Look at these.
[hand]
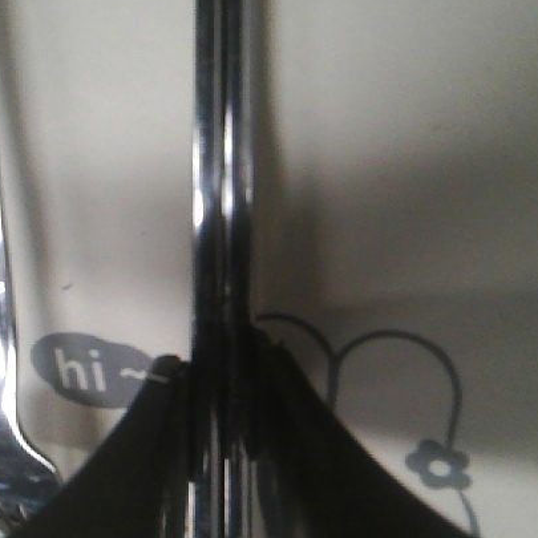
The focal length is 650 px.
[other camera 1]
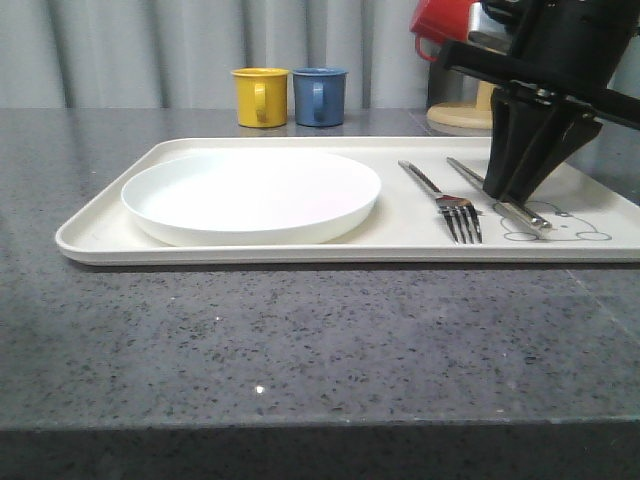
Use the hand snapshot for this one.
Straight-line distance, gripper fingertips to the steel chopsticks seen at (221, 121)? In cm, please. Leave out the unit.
5.0

